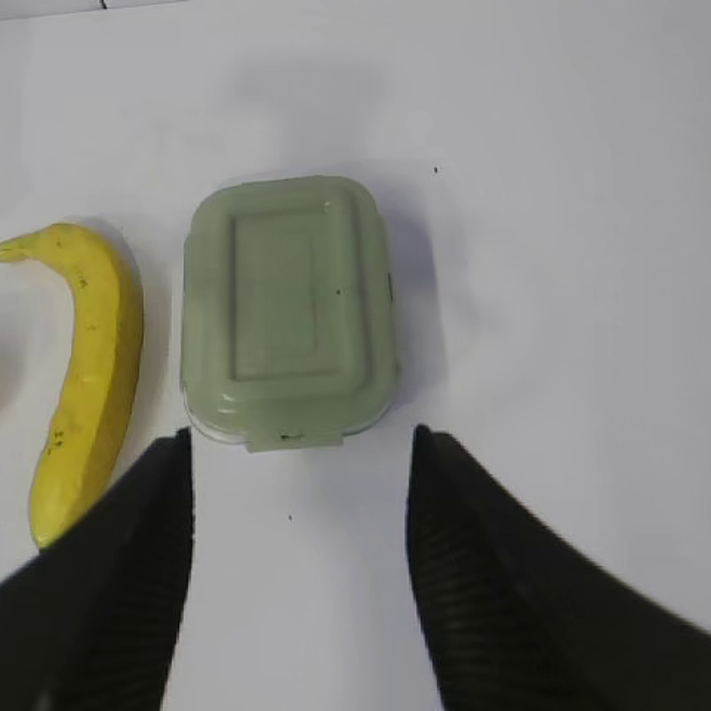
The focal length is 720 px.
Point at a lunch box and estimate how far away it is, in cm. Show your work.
Pixel: (289, 304)
Endpoints: (182, 318), (394, 308)
Apparent span = √((394 - 182)² + (318 - 308)²) = 212 px
Real span ≈ 10.6 cm
Distance from the camera = focal length × real span / apparent span = 720 × 10.6 / 212 = 36.0 cm
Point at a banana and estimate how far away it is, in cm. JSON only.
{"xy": [91, 372], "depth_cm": 38.0}
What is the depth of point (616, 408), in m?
0.380
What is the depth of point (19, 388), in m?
0.419
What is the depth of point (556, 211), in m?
0.435
